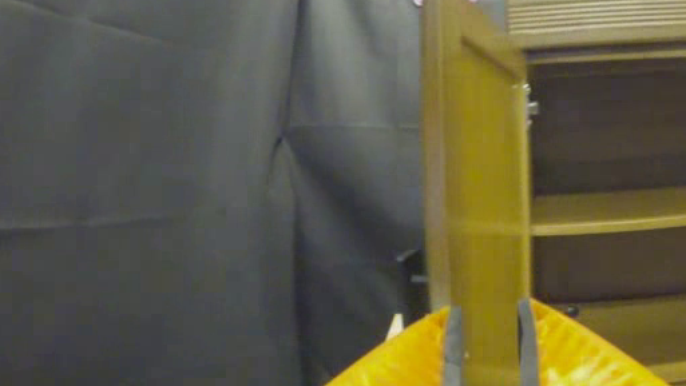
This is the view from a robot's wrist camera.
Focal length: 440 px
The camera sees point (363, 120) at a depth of 114.2 cm.
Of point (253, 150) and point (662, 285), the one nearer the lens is point (662, 285).
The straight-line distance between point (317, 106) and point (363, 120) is 14.0 cm.
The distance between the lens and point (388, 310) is 120.6 cm.
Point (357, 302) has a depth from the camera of 122.8 cm.
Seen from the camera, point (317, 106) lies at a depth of 117.3 cm.
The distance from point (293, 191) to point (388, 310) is 46.2 cm.
